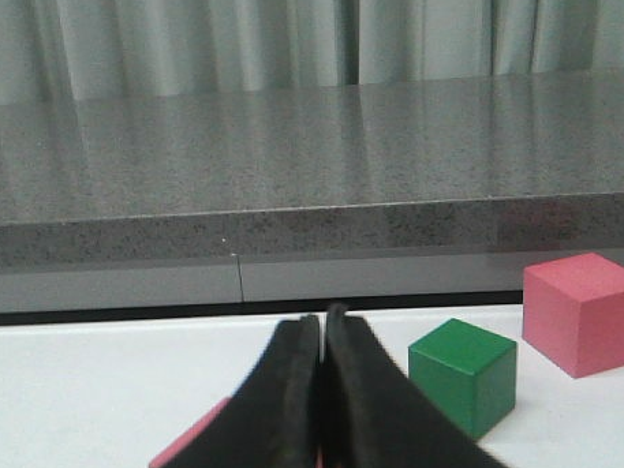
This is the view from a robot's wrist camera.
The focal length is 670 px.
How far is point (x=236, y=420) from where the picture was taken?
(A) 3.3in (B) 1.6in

(A)

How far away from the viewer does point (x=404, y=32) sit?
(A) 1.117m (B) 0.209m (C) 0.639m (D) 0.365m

(A)

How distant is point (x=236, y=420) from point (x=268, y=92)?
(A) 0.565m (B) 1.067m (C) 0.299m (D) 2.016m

(B)

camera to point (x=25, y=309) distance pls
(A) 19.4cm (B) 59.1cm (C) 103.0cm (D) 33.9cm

(B)

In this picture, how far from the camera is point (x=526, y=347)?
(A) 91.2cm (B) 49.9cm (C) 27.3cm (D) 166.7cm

(B)

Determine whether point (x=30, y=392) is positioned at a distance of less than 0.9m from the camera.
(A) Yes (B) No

(A)

